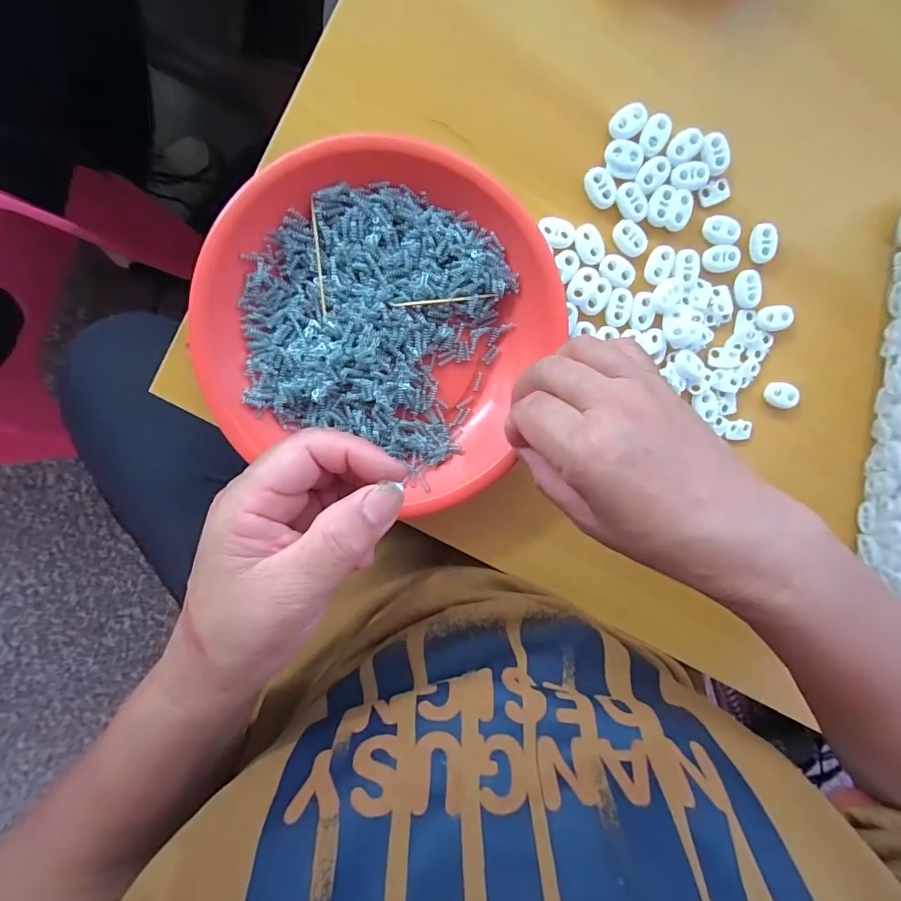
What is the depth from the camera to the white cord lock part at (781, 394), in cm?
28.7
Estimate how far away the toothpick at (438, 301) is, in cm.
25.2
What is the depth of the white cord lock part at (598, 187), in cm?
25.8
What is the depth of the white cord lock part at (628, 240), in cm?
26.2
